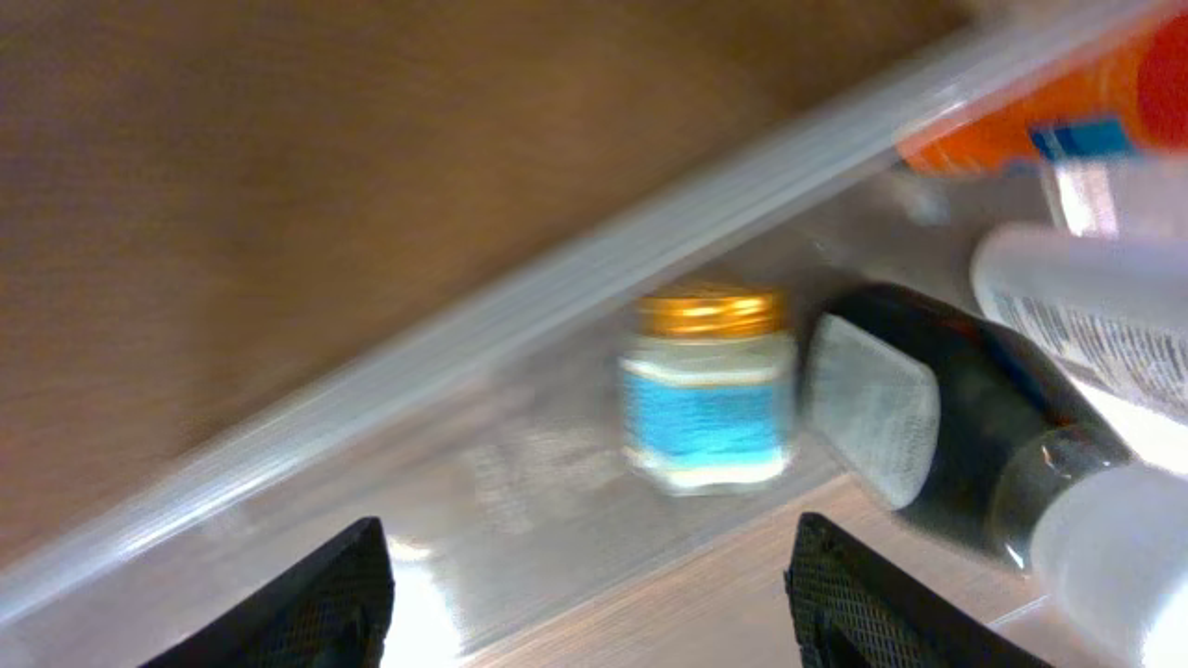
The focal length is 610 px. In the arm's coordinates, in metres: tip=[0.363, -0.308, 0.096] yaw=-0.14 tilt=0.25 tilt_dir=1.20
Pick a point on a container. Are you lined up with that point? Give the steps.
Container: pixel (711, 351)
Spot straight below the gripper: (575, 373)
Error right in the picture ≈ 0.036 m
Error up in the picture ≈ 0.015 m
Picture right, in the arm's axes = (cos(yaw), sin(yaw)) = (cos(-0.14), sin(-0.14)) = (0.990, -0.140)
Picture up, in the arm's axes = (-sin(yaw), cos(yaw)) = (0.140, 0.990)
Move = error right × picture right + error up × picture up = 0.036 × (0.990, -0.140) + 0.015 × (0.140, 0.990) = (0.038, 0.010) m
New position = tip + move = (0.363, -0.308) + (0.038, 0.010) = (0.401, -0.298) m
Distance to move = √(0.038² + 0.010²) = 0.039 m
Lined up (within 0.02 m)? 0.039 ≥ 0.02, so no
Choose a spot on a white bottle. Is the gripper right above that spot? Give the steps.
White bottle: pixel (1090, 294)
Spot straight below the gripper: (575, 373)
Error right in the picture ≈ 0.121 m
Error up in the picture ≈ 0.034 m
Picture right, in the arm's axes = (cos(yaw), sin(yaw)) = (cos(-0.14), sin(-0.14)) = (0.990, -0.140)
Picture up, in the arm's axes = (-sin(yaw), cos(yaw)) = (0.140, 0.990)
Move = error right × picture right + error up × picture up = 0.121 × (0.990, -0.140) + 0.034 × (0.140, 0.990) = (0.125, 0.017) m
New position = tip + move = (0.363, -0.308) + (0.125, 0.017) = (0.488, -0.291) m
Distance to move = √(0.125² + 0.017²) = 0.126 m
Lined up (within 0.02 m)? 0.126 ≥ 0.02, so no
